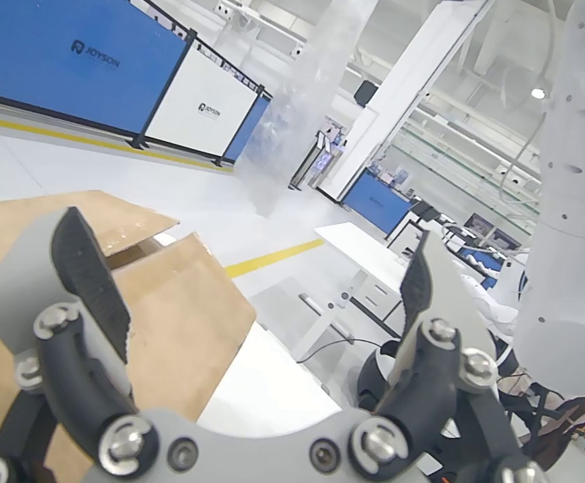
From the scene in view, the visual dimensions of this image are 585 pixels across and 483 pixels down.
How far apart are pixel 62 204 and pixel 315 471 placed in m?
0.335

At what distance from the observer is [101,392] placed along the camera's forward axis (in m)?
0.068

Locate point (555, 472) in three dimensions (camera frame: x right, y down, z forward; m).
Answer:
(2.094, 1.839, 2.794)

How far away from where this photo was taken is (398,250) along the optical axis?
2.938 m

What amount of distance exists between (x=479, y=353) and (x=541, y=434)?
107.66 inches

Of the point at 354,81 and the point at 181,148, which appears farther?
the point at 354,81

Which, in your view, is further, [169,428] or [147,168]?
[147,168]

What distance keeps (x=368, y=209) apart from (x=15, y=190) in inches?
245.45

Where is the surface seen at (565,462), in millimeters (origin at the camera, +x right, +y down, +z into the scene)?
(2369, 1920, 3046)

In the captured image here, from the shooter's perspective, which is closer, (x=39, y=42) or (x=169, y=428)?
(x=169, y=428)

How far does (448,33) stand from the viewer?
554.3cm

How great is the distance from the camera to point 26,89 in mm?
1928

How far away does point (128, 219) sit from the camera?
32.1cm

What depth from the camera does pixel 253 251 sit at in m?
2.788

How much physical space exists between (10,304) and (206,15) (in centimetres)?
743.6

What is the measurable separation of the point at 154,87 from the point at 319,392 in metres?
2.919

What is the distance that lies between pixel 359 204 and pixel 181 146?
4.360 meters

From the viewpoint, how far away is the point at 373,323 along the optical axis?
3.098 meters

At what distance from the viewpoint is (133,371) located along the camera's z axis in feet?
0.660

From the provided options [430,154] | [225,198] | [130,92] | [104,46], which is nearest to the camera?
[104,46]

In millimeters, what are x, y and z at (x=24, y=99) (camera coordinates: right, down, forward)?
(-1785, -941, 1961)

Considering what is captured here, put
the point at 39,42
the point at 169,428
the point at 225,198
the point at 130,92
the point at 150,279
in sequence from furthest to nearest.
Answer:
the point at 225,198 → the point at 130,92 → the point at 39,42 → the point at 150,279 → the point at 169,428

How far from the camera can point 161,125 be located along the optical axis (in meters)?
3.089
